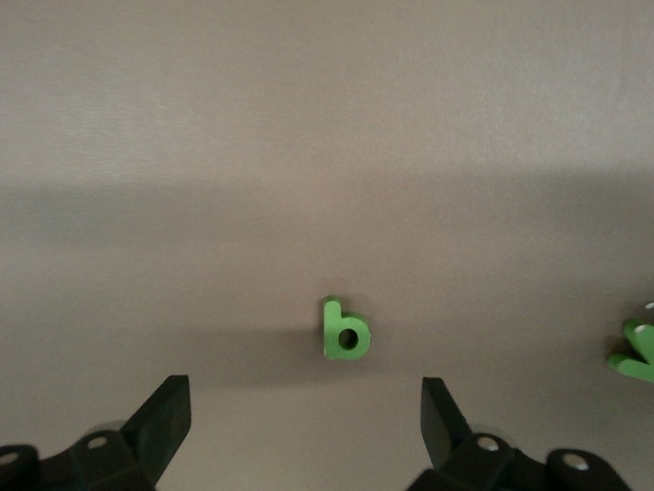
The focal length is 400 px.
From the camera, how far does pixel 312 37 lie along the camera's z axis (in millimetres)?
182

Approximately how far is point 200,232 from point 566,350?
0.206m

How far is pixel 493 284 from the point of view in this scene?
0.682 ft

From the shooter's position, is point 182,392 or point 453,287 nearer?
point 182,392

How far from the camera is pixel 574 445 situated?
22.8 cm

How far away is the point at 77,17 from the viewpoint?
0.180 metres

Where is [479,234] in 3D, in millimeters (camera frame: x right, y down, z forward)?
(76, -8, 202)

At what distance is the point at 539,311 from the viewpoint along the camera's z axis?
0.211 m

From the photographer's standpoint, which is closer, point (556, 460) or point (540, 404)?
point (556, 460)

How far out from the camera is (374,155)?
194mm

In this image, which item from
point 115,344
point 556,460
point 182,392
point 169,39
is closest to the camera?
point 556,460

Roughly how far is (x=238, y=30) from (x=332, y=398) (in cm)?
19.4

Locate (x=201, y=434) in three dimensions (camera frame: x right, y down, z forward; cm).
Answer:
(-7.4, 10.6, 22.6)

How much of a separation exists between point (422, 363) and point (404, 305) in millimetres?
36

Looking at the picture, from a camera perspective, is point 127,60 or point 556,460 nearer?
point 556,460

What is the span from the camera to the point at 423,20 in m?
0.181

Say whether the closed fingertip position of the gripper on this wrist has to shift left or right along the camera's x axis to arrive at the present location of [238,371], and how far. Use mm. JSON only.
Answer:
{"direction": "left", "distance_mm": 40}

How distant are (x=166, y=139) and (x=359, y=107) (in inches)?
3.74

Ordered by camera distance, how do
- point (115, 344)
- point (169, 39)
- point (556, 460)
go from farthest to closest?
point (115, 344) > point (169, 39) > point (556, 460)

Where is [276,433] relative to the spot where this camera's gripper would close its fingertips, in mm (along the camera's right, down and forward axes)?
(-20, 43, 62)

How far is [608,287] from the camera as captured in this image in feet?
0.683

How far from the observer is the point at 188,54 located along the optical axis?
0.603 ft

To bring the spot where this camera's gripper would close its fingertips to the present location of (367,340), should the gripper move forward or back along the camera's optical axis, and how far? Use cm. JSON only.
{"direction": "forward", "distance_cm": 4.1}

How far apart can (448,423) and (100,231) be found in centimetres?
18.5

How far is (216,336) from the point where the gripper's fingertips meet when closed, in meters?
0.073

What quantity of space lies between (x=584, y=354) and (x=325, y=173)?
0.172m

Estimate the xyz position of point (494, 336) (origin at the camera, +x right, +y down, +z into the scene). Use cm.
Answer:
(8.9, 4.7, 21.4)
